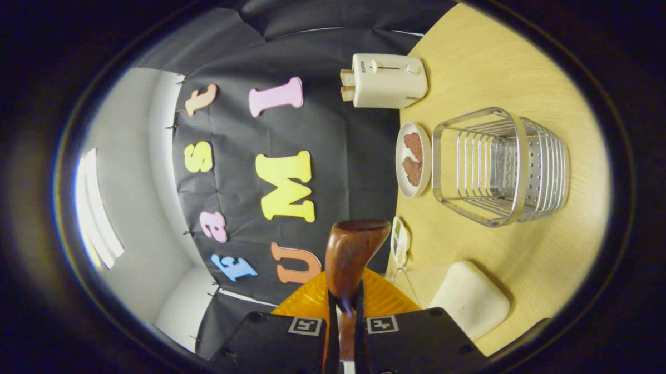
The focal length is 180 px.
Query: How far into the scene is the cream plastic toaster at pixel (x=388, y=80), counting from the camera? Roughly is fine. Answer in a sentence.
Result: That's 292 millimeters.
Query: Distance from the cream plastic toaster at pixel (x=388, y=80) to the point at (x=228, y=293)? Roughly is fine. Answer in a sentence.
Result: I'd say 1895 millimeters.
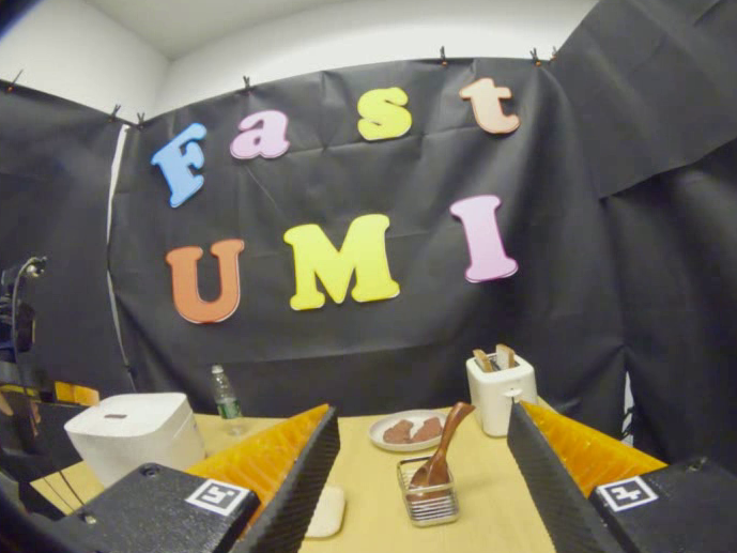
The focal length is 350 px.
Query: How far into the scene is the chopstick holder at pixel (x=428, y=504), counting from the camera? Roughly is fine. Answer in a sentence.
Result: That's 385 millimeters.
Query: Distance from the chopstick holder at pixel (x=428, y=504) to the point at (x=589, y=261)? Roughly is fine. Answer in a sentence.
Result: I'd say 992 millimeters.
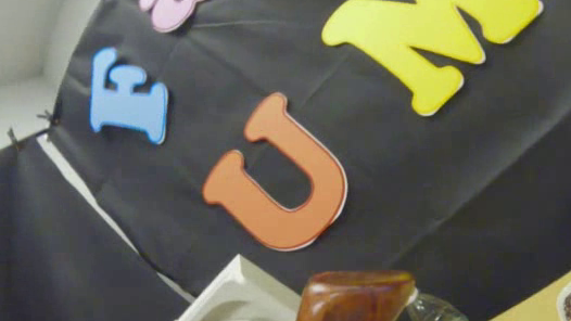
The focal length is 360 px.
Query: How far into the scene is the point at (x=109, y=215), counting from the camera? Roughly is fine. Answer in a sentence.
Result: That's 1050 millimeters.
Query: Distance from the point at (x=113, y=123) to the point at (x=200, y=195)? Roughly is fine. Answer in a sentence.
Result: I'd say 415 millimeters.
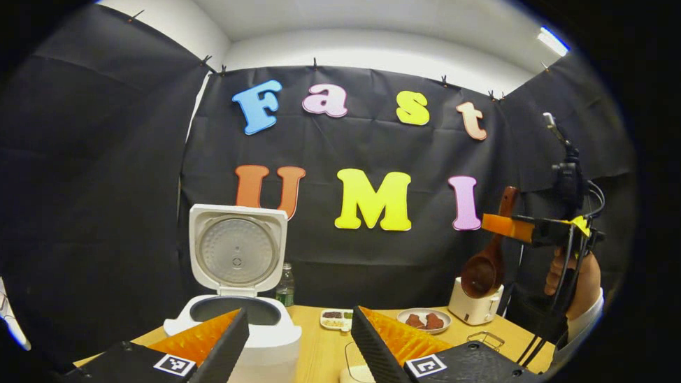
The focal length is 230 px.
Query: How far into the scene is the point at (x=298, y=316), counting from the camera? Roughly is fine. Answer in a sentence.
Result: That's 645 millimeters.
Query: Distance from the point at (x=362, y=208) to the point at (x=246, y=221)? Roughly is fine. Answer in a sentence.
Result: I'd say 598 millimeters.
